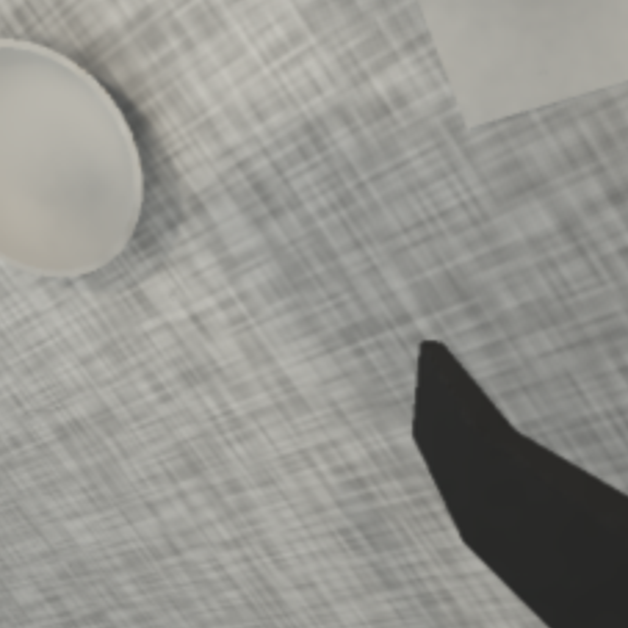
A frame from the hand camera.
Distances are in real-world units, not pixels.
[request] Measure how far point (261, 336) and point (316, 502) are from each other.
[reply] ~3.1 inches
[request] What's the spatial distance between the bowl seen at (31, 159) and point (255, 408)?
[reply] I'd say 5.3 inches.
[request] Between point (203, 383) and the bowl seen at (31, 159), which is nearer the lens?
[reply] The bowl seen at (31, 159) is nearer.
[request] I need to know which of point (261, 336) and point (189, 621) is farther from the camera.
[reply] Point (189, 621) is more distant.
